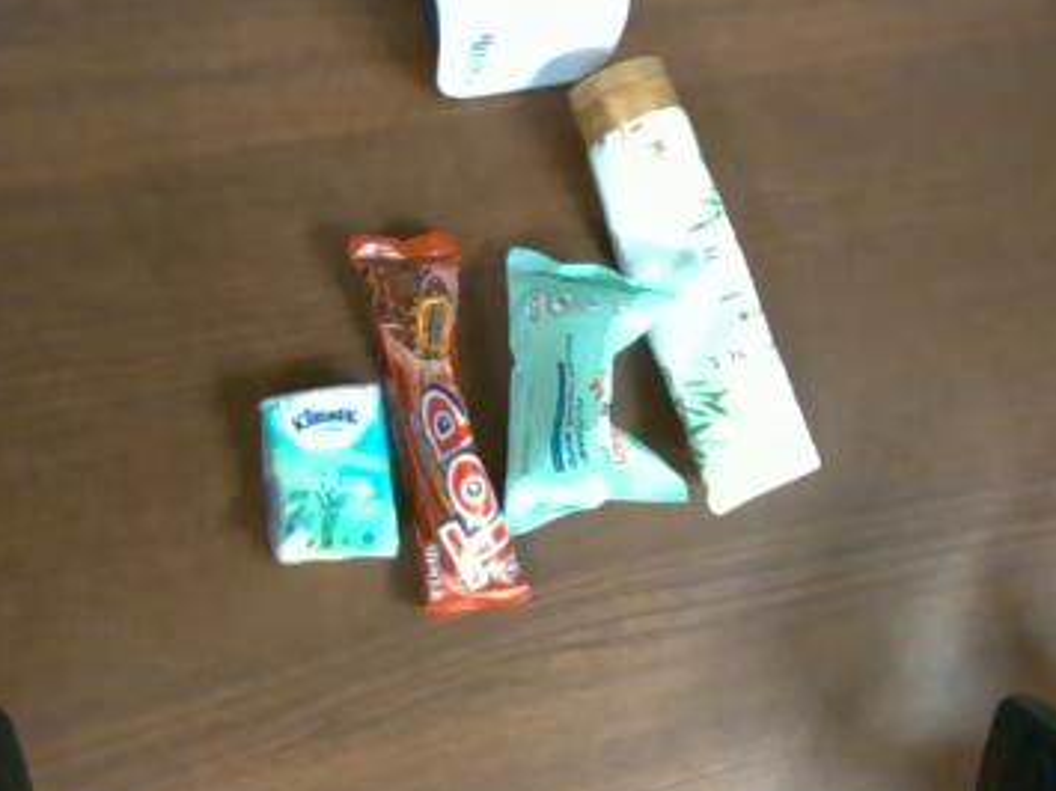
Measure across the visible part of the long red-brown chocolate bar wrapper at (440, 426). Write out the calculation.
True size ≈ 17.2 cm
Edge pixels: (400, 238), (479, 607)
Size in the image = √((479 − 400)² + (607 − 238)²) = 377 px
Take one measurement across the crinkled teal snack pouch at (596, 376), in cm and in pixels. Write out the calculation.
True size ≈ 11.0 cm
Edge pixels: (596, 266), (596, 507)
Size in the image = 507 − 266 = 241 px
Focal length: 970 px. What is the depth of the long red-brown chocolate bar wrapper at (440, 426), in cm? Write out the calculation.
Depth = focal length × true size ÷ size in the image = 970 × 17.2 ÷ 377 = 44.3 cm
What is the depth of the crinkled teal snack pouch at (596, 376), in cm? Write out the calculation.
Depth = focal length × true size ÷ size in the image = 970 × 11.0 ÷ 241 = 44.3 cm
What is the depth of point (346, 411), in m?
0.42
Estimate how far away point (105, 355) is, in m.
0.44
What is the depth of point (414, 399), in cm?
44.0
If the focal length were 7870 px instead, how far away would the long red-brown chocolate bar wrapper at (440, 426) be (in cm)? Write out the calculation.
Depth = focal length × true size ÷ size in the image = 7870 × 17.2 ÷ 377 = 359.1 cm
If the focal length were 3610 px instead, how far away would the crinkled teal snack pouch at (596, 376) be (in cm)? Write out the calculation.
Depth = focal length × true size ÷ size in the image = 3610 × 11.0 ÷ 241 = 164.8 cm
